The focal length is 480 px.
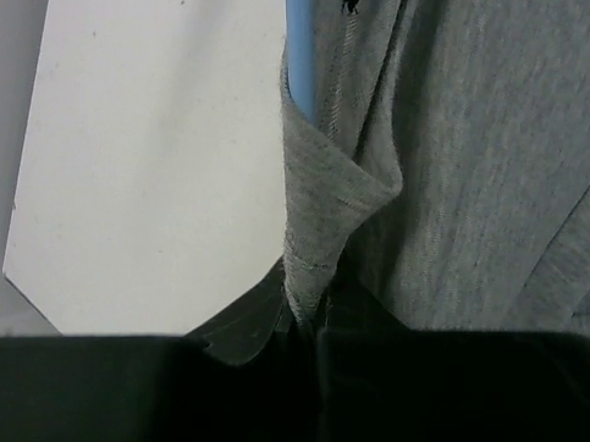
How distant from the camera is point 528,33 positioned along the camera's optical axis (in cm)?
14.8

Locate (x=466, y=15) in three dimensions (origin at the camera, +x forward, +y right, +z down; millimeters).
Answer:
(147, 55, -67)

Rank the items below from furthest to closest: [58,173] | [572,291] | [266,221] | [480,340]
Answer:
[58,173]
[266,221]
[572,291]
[480,340]

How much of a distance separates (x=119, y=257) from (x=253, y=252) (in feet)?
0.53

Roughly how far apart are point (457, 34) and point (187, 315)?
0.33 m

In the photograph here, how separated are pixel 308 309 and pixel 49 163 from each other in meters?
0.46

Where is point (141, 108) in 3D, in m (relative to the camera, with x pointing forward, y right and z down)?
(0.401, -0.127, -0.094)

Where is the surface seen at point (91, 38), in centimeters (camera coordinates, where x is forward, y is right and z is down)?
(42.2, -17.8, -16.0)

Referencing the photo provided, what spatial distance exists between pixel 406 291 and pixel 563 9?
0.348 ft

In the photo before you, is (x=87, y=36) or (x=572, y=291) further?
(x=87, y=36)

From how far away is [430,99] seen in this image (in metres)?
0.15

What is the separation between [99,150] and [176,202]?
0.10 meters

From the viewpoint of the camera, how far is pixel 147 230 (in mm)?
424

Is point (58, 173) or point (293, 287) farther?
point (58, 173)

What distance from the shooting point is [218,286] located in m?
0.39

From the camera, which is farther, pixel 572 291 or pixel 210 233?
pixel 210 233

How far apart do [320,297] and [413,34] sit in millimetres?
90

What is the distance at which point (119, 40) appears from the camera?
1.318 ft

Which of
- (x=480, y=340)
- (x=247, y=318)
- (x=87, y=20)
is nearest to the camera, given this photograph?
(x=480, y=340)

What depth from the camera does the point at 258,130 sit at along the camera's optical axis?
33.7 centimetres

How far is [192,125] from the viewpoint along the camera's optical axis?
1.219 ft

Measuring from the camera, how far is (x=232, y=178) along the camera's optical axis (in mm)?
358

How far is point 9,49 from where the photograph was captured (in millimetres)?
486
